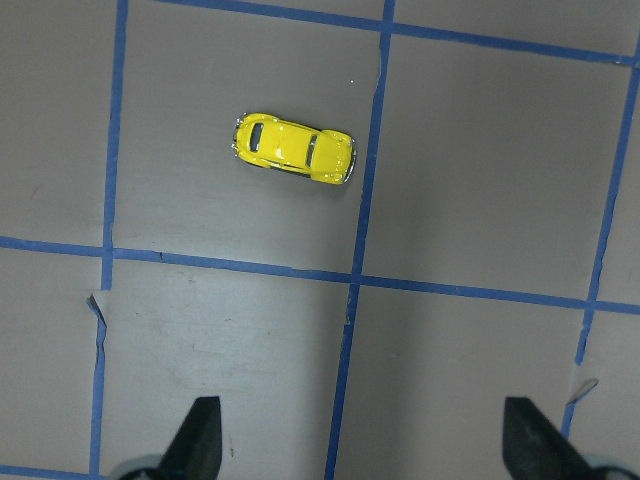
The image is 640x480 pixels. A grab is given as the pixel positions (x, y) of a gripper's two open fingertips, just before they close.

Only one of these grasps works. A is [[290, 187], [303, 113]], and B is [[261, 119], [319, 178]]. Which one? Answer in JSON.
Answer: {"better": "A", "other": "too_narrow"}

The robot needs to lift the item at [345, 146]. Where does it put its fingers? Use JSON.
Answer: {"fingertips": [[286, 184], [302, 115]]}

